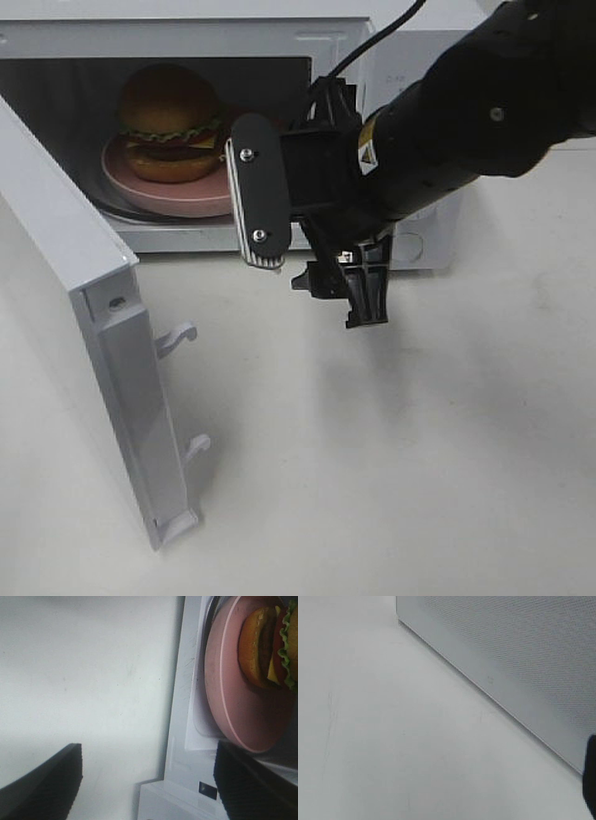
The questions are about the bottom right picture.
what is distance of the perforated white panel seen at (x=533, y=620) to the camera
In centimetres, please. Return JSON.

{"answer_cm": 35.3}

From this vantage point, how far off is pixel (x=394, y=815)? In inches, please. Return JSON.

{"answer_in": 15.0}

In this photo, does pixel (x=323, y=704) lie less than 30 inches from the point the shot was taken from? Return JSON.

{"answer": true}

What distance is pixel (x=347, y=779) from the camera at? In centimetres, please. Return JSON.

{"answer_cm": 39.8}

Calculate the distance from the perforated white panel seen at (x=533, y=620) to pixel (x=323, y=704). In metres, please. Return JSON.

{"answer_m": 0.256}

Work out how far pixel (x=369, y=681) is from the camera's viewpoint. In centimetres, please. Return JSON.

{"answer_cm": 47.8}

